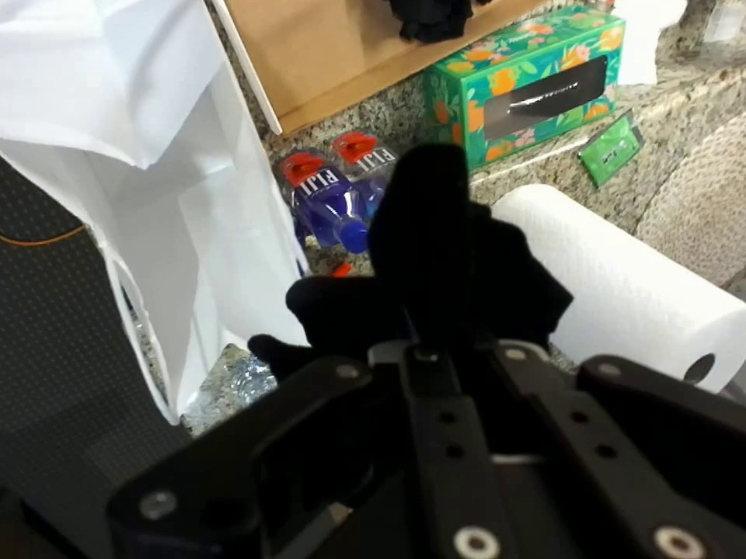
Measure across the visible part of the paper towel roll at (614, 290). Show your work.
True span ≈ 13.9 cm
Edge pixels: (573, 359), (643, 244)
Apparent span = √((643 − 573)² + (359 − 244)²) = 135 px
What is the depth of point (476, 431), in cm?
9.6
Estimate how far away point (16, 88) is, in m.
0.298
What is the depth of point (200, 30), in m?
0.317
